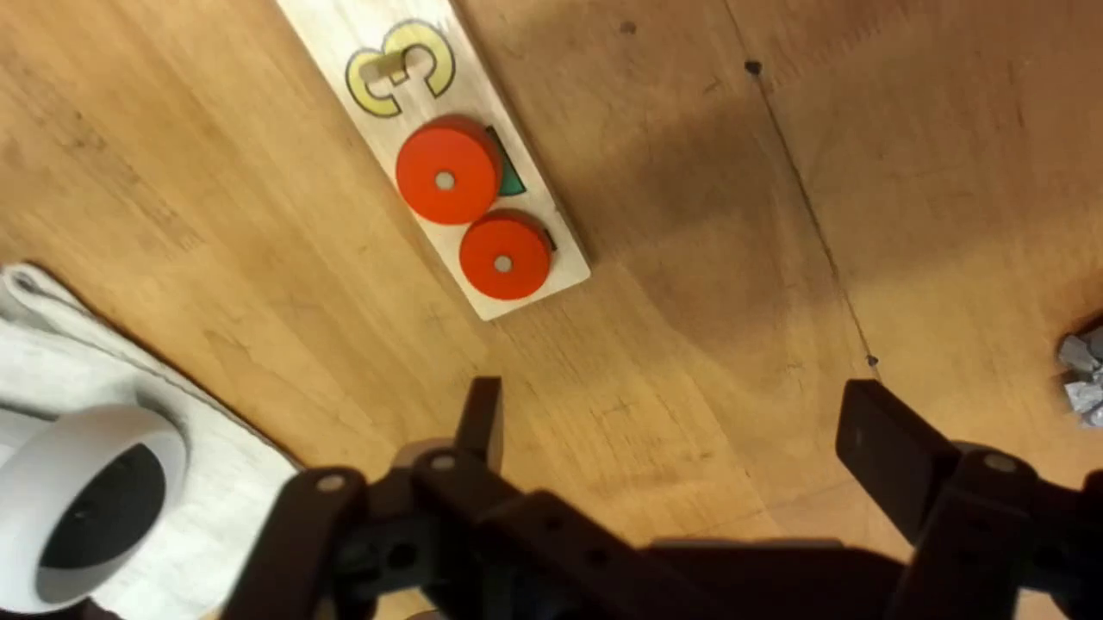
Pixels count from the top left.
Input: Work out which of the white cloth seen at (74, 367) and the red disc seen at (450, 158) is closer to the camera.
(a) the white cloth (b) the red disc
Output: (b)
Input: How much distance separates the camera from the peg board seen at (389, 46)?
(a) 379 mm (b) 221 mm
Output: (b)
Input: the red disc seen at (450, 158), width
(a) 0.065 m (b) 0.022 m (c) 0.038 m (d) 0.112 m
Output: (c)
